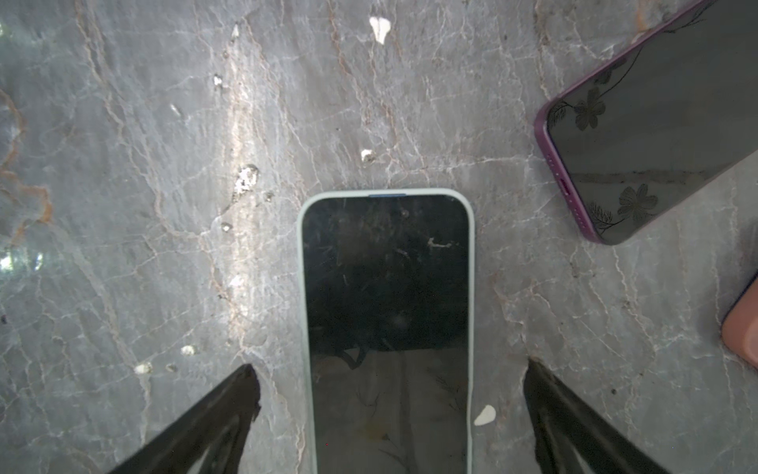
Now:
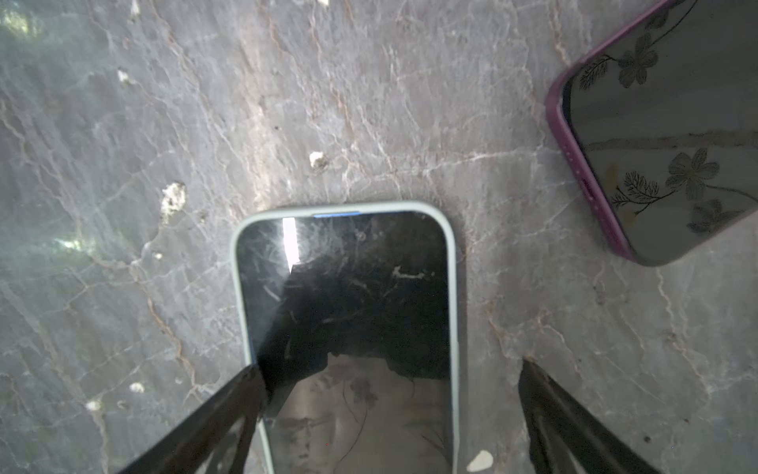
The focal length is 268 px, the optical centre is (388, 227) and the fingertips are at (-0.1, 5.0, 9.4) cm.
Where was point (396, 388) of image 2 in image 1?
[424, 344]
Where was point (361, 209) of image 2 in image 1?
[407, 192]
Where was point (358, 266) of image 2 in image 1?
[401, 237]
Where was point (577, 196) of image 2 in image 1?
[557, 193]
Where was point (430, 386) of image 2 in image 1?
[452, 342]
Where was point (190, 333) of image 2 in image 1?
[245, 298]
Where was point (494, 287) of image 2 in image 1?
[497, 262]
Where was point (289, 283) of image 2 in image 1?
[345, 250]
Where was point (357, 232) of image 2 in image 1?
[402, 210]
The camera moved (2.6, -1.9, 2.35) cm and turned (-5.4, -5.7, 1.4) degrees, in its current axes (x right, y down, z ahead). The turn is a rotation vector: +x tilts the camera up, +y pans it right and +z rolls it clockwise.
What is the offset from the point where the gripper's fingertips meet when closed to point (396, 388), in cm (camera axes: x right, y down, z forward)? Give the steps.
In image 1: (424, 344)
Lens distortion: small
Without the rotation = (424, 344) rotated by (5.4, 5.7, -1.4) degrees = (452, 316)
Disparity in y = 316 − 388 = -72 px
Pixels from centre = 316 − 227 = 89 px
Depth = (focal length × move down − pixels from centre × move ahead) ÷ disparity = (268 × (-1.9) − 89 × 2.35) ÷ (-72) = (-509.2 − 209.15) ÷ (-72) = -718.35 ÷ (-72) = 10.0 cm
Right of the camera ≈ 0.3 cm
Down from the camera ≈ 5.6 cm
Offset = (right, down, depth) − fingertips = (0.3, 5.6, 10.0) − (-0.1, 5.0, 9.4) = (0.4, 0.6, 0.6) cm
Between the fingers? yes
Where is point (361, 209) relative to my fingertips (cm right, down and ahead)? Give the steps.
In image 1: (407, 192)
Lens distortion: small
Without the rotation = (407, 192) rotated by (5.4, 5.7, -1.4) degrees = (433, 165)
Disparity in x = 433 − 361 = 72 px
Pixels from centre = 433 − 388 = 45 px
Depth = (focal length × move right − pixels from centre × move ahead) ÷ disparity = (268 × 2.6 − 45 × 2.35) ÷ 72 = (696.8 − 105.75) ÷ 72 = 591.05 ÷ 72 = 8.2 cm
Right of the camera = (x − centre x) × depth ÷ focal length = (361 − 388) × 8.2 ÷ 268 = -0.8 cm
Down from the camera = (y − centre y) × depth ÷ focal length = (209 − 227) × 8.2 ÷ 268 = -0.6 cm
Offset = (right, down, depth) − fingertips = (-0.8, -0.6, 8.2) − (-0.1, 5.0, 9.4) = (-0.7, -5.6, -1.2) cm
Between the fingers? no
